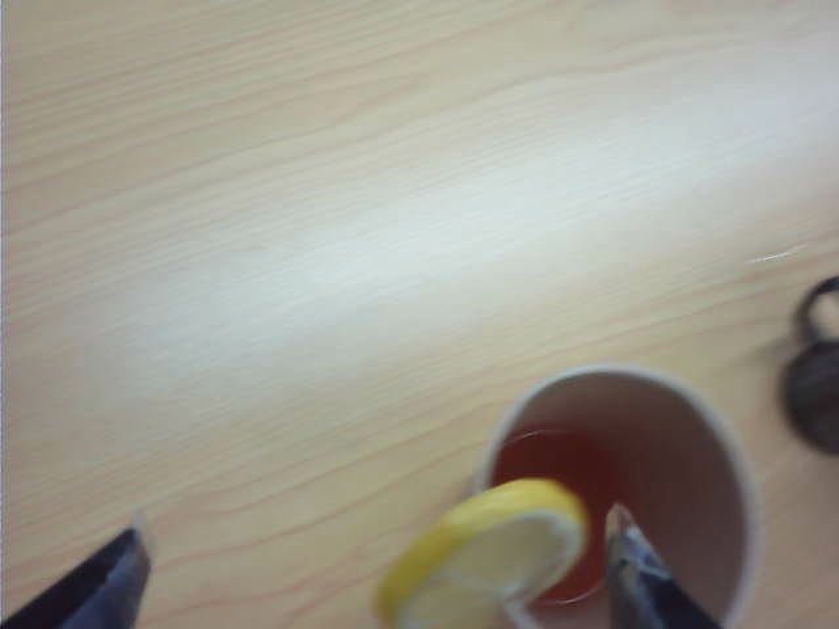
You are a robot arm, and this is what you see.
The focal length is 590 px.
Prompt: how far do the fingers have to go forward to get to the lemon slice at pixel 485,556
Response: about 24 mm

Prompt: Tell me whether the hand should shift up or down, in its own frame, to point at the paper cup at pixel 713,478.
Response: down

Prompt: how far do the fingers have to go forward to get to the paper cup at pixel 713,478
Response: about 58 mm

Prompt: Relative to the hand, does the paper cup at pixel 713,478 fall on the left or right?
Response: right

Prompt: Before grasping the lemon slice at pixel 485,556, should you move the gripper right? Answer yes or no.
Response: yes

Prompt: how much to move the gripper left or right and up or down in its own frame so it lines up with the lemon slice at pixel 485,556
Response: right 21 mm, down 29 mm

